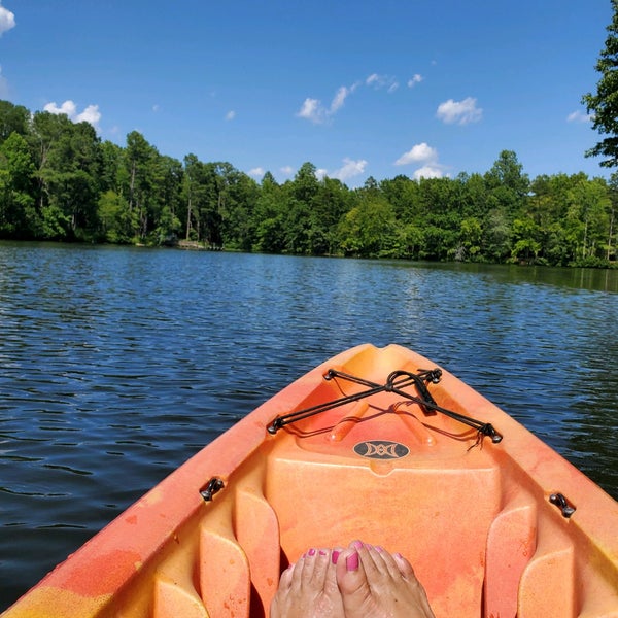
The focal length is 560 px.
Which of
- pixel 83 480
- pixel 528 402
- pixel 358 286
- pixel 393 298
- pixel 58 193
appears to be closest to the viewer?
pixel 83 480

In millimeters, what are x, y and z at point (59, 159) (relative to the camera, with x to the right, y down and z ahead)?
(-29946, -17968, 66750)

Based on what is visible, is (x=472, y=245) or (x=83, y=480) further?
(x=472, y=245)

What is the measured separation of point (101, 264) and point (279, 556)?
105ft

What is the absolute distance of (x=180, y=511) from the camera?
7.34ft

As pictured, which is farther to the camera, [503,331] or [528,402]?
[503,331]

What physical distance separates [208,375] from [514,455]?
18.9ft

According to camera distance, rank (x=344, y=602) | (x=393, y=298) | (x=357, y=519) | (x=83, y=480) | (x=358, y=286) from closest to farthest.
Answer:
(x=344, y=602)
(x=357, y=519)
(x=83, y=480)
(x=393, y=298)
(x=358, y=286)

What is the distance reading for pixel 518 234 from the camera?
7625 cm

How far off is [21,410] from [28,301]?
912cm

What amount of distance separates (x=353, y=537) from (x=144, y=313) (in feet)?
38.8

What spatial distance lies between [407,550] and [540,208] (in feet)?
275

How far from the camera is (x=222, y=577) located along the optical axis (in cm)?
221

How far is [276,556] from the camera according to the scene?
8.41 feet

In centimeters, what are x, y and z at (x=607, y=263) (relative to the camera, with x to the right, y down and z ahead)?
(3712, -571, 6931)

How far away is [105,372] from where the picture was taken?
7.96 m

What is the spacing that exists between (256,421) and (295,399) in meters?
0.71

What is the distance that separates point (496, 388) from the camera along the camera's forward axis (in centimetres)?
827

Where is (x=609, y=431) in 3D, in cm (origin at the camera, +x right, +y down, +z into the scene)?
(351, 143, 652)

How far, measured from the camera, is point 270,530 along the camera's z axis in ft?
8.44

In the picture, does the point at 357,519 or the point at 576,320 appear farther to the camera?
the point at 576,320

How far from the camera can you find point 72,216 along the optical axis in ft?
225

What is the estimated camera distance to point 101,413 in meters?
6.16
